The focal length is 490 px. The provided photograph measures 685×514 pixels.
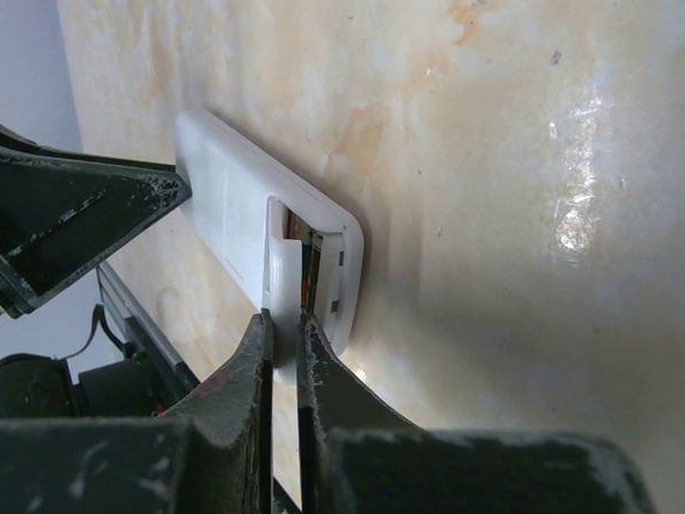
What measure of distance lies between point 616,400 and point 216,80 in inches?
7.54

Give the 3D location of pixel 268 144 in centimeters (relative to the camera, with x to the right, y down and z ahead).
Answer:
(-2.9, -4.3, 18.6)

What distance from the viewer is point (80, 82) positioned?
502 millimetres

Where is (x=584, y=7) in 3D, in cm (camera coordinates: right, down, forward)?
(4.0, -4.2, 8.5)

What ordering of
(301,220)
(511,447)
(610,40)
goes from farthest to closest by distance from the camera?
(301,220) → (610,40) → (511,447)

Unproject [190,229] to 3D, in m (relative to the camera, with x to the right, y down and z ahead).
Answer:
(-0.092, -0.017, 0.289)

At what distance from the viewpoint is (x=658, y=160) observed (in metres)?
0.081

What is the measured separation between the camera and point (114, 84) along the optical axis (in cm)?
37.6

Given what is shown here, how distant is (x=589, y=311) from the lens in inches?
3.77

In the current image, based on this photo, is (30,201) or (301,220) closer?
(301,220)

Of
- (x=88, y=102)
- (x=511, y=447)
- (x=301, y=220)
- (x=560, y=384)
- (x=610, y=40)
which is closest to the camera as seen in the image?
(x=511, y=447)

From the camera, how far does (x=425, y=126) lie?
0.120 meters

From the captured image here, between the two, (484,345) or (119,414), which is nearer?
(484,345)

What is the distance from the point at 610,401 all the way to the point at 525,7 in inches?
2.97

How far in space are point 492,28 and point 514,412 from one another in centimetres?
8.3

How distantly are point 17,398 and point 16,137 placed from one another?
22.1 cm

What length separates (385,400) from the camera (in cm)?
15.7

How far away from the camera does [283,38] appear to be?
162 millimetres

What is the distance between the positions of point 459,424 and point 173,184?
15.6 cm

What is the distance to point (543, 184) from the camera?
0.322 ft

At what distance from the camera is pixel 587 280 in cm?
9.5

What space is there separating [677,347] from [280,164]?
0.126 metres

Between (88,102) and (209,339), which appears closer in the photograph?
(209,339)
